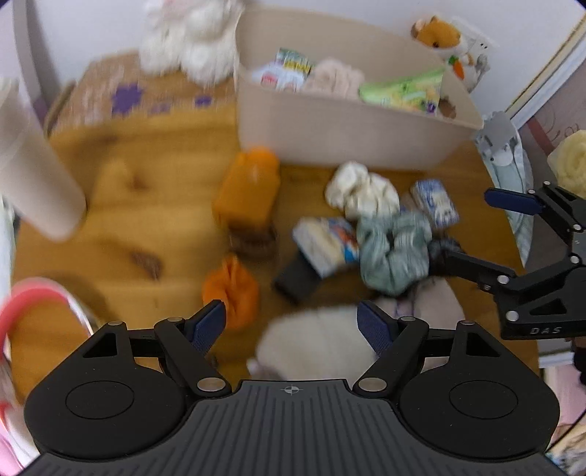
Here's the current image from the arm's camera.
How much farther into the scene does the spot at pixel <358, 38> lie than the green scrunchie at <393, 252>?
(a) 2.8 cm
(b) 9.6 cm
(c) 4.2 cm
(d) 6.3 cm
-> (b) 9.6 cm
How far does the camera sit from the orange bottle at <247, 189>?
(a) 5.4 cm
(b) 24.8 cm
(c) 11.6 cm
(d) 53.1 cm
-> (b) 24.8 cm
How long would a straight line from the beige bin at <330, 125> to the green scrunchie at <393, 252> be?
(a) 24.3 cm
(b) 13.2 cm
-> (b) 13.2 cm
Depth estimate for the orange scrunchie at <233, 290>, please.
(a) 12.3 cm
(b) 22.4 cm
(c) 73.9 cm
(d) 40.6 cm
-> (b) 22.4 cm
